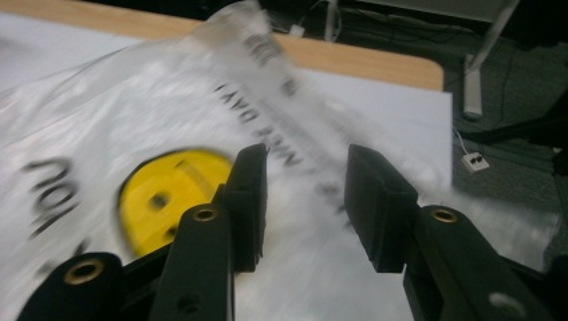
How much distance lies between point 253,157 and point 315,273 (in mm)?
108

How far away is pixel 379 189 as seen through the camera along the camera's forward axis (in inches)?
3.02

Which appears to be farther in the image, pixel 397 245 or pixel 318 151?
pixel 318 151

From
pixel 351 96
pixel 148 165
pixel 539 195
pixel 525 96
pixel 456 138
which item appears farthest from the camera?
pixel 525 96

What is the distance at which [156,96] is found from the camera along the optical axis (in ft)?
0.91

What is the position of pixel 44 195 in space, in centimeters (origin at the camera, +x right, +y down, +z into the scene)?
(-17.6, 2.6, 21.3)

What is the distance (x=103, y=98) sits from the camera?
28.0 cm

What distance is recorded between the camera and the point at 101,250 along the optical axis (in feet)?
0.61

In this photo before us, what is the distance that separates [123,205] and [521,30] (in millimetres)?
2025

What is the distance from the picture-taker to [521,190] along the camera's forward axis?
104.8 centimetres

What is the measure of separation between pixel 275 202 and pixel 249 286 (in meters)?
0.06

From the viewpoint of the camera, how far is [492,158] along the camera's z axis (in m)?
1.13

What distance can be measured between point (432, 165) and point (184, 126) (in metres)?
0.21

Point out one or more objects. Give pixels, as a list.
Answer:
- clear plastic bag (86, 126)

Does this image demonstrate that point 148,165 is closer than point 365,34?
Yes

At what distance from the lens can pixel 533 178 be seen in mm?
1075

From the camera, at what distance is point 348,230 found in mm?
192

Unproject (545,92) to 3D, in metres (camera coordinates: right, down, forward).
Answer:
(1.239, -0.319, 1.367)
